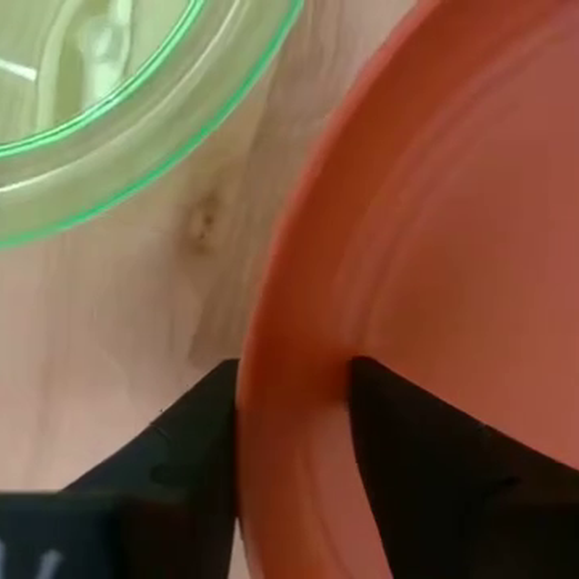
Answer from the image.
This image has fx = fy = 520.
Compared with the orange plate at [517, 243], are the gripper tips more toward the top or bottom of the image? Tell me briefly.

The gripper tips are closer to the bottom edge than the orange plate at [517, 243].

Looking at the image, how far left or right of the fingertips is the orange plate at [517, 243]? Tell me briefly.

Probably 43mm to the right.

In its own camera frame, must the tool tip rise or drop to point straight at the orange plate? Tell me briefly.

Should be up.

